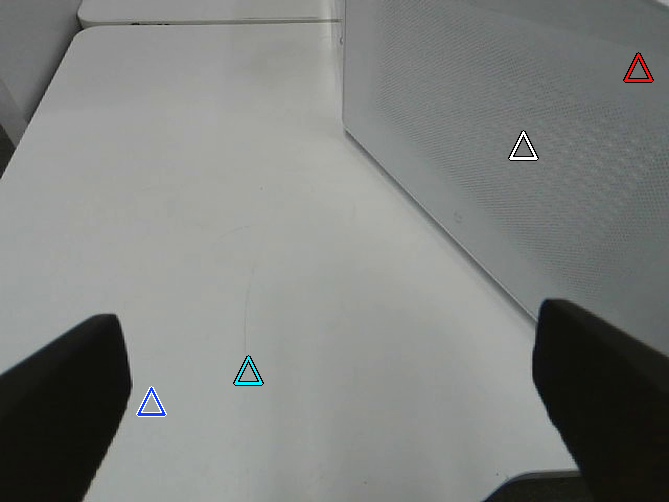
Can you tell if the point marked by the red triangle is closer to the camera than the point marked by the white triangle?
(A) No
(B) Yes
B
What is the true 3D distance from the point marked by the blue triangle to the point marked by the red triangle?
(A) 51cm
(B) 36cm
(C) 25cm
B
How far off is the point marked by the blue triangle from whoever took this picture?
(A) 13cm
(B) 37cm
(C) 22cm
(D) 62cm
B
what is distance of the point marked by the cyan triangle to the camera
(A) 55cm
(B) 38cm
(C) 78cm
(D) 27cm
B
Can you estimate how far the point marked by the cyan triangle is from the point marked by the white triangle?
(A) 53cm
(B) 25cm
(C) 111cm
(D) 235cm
B
